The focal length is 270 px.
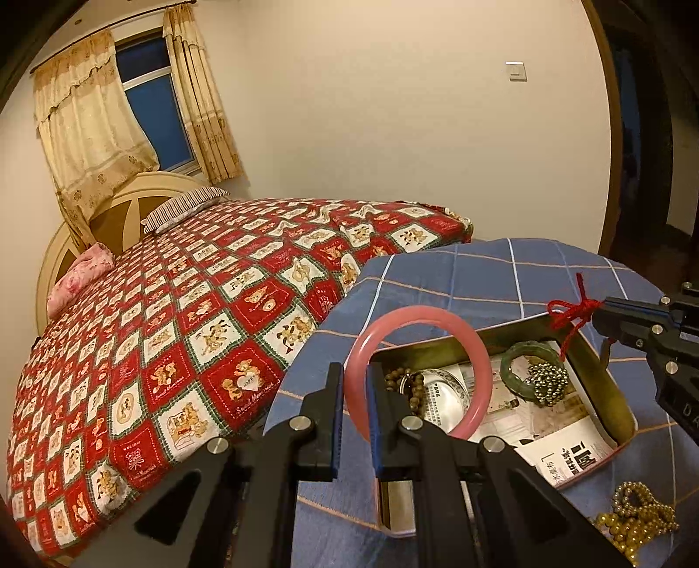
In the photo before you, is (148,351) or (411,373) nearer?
(411,373)

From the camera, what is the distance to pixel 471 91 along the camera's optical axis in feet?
2.982

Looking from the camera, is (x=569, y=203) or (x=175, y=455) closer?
(x=175, y=455)

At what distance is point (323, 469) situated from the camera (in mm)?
61

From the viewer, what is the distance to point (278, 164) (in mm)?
2238

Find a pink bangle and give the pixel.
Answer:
(476, 350)

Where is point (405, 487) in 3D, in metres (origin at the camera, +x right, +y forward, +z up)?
(0.040, 0.163, -0.140)

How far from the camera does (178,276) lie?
636mm

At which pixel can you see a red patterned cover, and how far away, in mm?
[175,328], 389 mm

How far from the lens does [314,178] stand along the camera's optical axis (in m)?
2.032

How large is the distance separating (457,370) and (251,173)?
2397 millimetres

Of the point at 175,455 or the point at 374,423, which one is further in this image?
the point at 175,455

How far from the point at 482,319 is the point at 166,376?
427 millimetres

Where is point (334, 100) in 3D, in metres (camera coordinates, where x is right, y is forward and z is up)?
(-0.120, 1.433, 1.346)

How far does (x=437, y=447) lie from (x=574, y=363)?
0.231 m

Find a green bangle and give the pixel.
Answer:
(513, 356)

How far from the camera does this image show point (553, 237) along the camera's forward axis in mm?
1070

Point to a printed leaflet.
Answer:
(564,455)

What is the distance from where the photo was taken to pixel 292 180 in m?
2.235

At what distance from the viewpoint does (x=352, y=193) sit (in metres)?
1.871

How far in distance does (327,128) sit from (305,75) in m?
0.483

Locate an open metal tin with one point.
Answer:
(612, 393)
